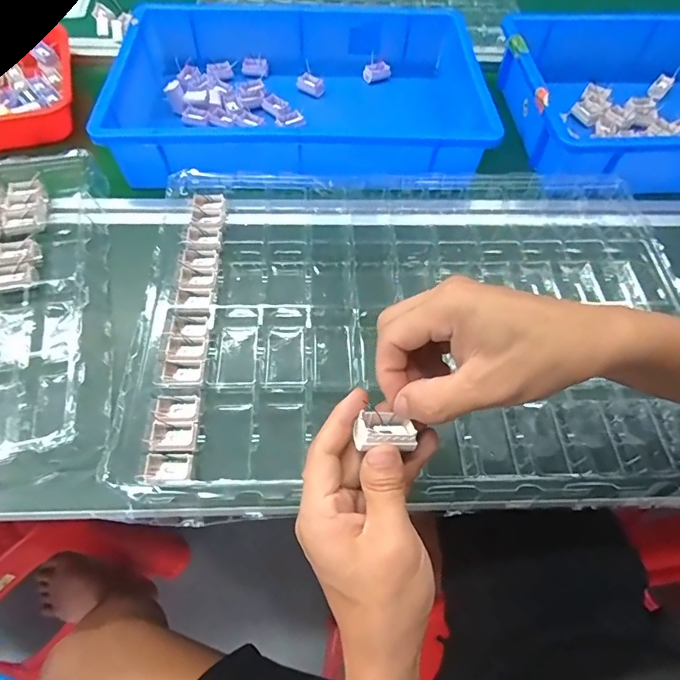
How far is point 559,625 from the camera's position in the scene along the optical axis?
15.74 inches

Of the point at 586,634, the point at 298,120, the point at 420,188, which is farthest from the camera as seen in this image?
the point at 298,120

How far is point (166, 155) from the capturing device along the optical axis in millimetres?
512

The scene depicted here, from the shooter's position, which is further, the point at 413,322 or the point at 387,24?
the point at 387,24

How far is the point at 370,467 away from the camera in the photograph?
25.5 cm

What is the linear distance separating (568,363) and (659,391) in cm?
9.8

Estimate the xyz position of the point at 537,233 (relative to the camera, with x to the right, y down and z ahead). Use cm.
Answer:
(21.9, -11.7, 52.2)

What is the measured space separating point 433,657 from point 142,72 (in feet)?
2.536

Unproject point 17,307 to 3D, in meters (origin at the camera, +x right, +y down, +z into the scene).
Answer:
(-0.296, -0.030, 0.424)

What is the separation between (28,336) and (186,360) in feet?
0.490

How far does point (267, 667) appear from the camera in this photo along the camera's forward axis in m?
0.445

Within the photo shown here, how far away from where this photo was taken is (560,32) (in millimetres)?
662

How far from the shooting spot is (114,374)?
394 mm

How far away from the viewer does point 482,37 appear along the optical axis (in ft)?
2.366

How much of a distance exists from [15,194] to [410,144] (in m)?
0.423

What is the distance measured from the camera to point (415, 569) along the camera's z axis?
9.08 inches

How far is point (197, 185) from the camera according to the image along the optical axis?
1.653 feet

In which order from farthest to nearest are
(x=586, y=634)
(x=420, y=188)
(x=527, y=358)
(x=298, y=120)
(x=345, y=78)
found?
1. (x=345, y=78)
2. (x=298, y=120)
3. (x=420, y=188)
4. (x=586, y=634)
5. (x=527, y=358)

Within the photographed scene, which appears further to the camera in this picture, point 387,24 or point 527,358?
point 387,24

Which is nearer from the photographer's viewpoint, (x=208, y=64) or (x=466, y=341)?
(x=466, y=341)

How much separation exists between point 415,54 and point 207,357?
1.847ft

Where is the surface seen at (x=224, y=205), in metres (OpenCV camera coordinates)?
(-0.123, -0.143, 0.500)

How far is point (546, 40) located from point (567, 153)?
280 millimetres
